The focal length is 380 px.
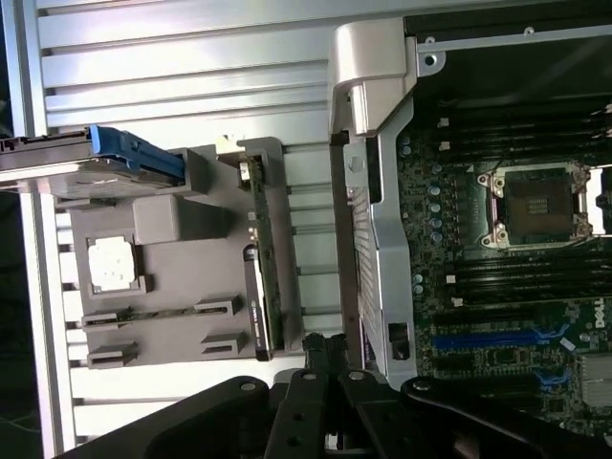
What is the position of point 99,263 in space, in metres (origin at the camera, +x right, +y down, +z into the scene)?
(-0.197, 0.028, 0.360)

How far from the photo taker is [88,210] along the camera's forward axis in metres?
0.369

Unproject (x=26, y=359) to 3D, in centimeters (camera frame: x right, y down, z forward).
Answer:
(-95.1, 42.6, 126.9)

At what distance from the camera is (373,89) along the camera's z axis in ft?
0.646

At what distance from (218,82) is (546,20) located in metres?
0.280

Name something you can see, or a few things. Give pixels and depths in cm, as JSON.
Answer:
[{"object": "open case", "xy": [382, 239], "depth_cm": 20.0}, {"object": "gpu", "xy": [260, 258], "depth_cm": 28.6}]

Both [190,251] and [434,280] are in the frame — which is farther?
[190,251]

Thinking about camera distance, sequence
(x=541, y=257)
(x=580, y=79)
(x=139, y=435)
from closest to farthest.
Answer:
(x=139, y=435), (x=580, y=79), (x=541, y=257)

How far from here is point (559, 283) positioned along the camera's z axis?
1.095 feet

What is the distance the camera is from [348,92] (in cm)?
21.3

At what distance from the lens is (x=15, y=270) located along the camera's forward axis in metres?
1.243

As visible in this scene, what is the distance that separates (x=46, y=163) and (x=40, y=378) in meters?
0.283

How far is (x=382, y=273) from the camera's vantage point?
0.644 feet

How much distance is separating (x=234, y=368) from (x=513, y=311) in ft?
0.886

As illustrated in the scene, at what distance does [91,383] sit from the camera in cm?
38.9

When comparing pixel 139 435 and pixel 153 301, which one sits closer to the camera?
pixel 139 435

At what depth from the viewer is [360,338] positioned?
0.350 meters

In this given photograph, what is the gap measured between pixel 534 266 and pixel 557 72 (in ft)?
0.543
